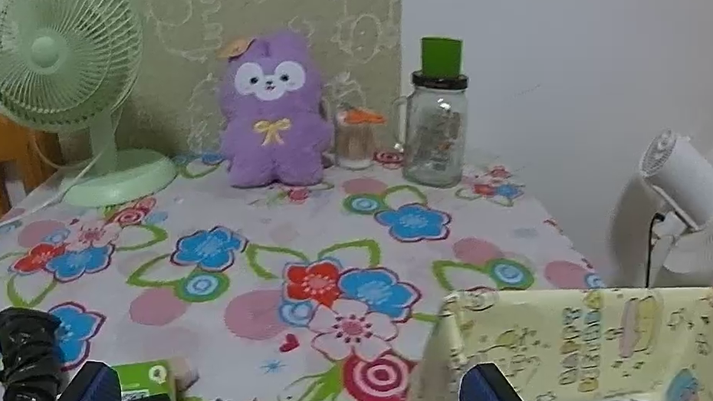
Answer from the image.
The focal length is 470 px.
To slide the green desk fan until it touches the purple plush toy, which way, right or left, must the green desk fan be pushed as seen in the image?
Right.
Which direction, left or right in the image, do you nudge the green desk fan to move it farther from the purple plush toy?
Left.
